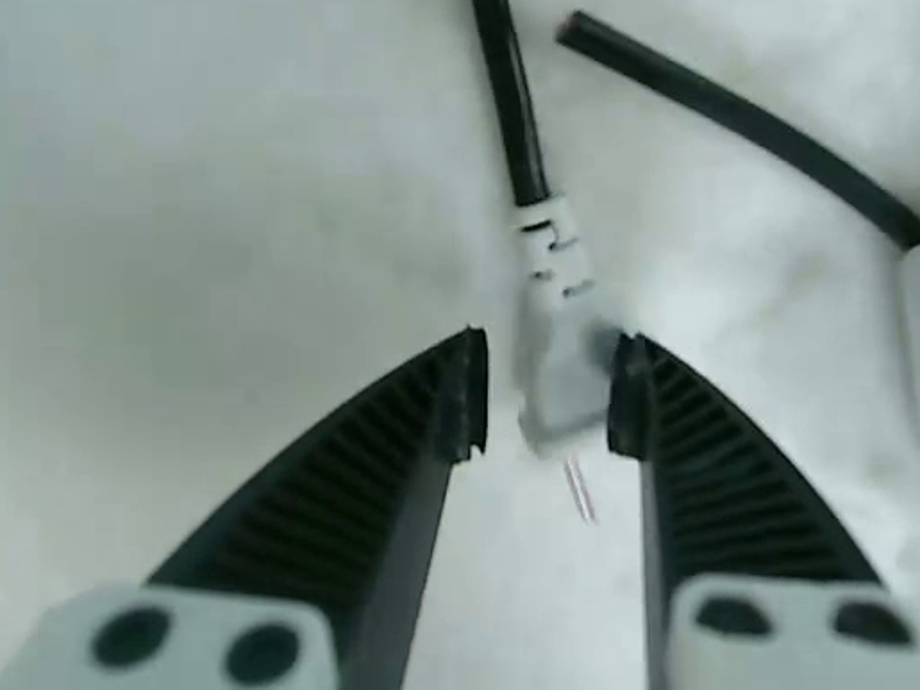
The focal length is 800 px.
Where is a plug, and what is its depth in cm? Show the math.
Location: (568, 342)
Edges: (524, 325), (613, 324)
Apparent span = sqrt((613 - 524)^2 + (325 - 324)^2) = 89 px
Physical span: about 1.4 cm
Distance = focal length * physical span / apparent span = 800 * 1.4 / 89 = 12.6 cm
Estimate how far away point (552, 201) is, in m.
0.116
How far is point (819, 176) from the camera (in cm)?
11.2
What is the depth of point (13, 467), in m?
0.136
